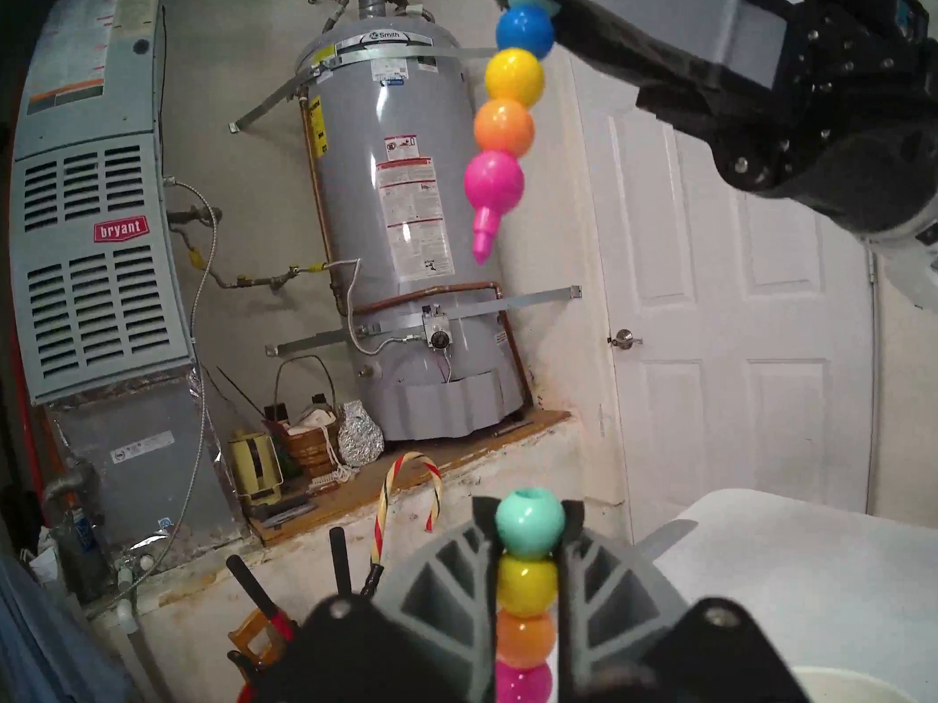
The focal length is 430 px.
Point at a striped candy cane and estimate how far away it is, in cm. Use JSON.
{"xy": [383, 502], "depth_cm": 98.5}
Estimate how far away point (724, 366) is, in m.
1.263
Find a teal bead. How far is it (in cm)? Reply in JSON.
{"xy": [529, 517], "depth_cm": 10.9}
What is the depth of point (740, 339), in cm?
121.0
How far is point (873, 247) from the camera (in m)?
0.183
